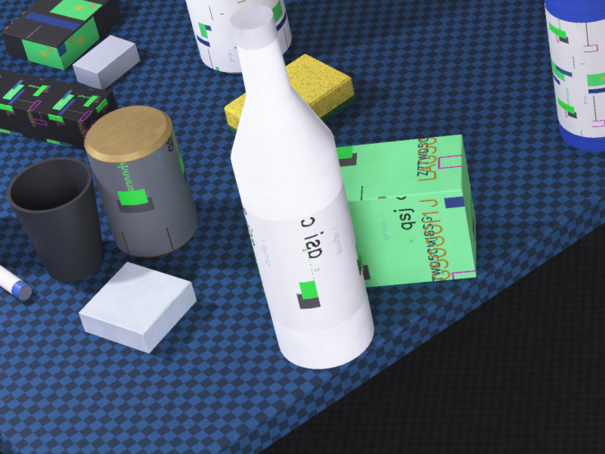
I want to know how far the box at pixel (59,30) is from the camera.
1.86 metres
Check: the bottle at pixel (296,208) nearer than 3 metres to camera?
yes
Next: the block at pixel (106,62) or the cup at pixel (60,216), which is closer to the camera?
the cup
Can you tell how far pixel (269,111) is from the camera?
1.34 metres
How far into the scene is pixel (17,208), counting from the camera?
1.56 metres
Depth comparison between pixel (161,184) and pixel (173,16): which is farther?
pixel (173,16)
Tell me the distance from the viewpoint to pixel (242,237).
1.61 metres
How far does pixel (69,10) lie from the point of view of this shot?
1.88 metres
